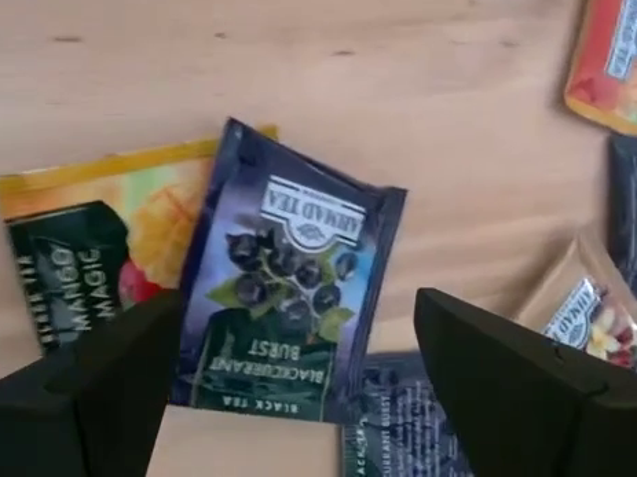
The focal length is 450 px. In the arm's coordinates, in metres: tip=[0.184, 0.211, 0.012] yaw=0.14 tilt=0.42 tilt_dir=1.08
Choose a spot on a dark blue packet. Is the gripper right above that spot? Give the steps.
Dark blue packet: pixel (295, 224)
Going straight down, the gripper lands at: (277, 298)
Gap right in the picture ≈ 0.005 m
Gap up in the picture ≈ 0.022 m
Picture right, in the arm's axes = (cos(yaw), sin(yaw)) = (cos(0.14), sin(0.14)) = (0.990, 0.140)
Picture up, in the arm's axes = (-sin(yaw), cos(yaw)) = (-0.140, 0.990)
Move = gap right * picture right + gap up * picture up = 0.005 * (0.990, 0.140) + 0.022 * (-0.140, 0.990) = (0.002, 0.022) m
Goal = tip + move = (0.184, 0.211) + (0.002, 0.022) = (0.186, 0.233) m
Distance to move = sqrt(0.002^2 + 0.022^2) = 0.022 m
Lined up (within 0.02 m)? 0.022 >= 0.02, so no
